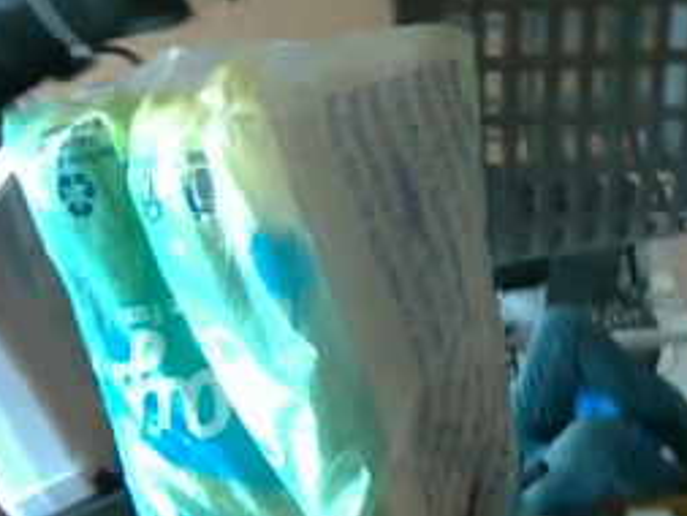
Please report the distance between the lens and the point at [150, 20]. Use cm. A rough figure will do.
37 cm
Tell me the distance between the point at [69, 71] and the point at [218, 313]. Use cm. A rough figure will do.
34 cm
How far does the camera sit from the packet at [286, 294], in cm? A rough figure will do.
8 cm
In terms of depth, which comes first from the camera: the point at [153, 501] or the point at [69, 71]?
the point at [153, 501]
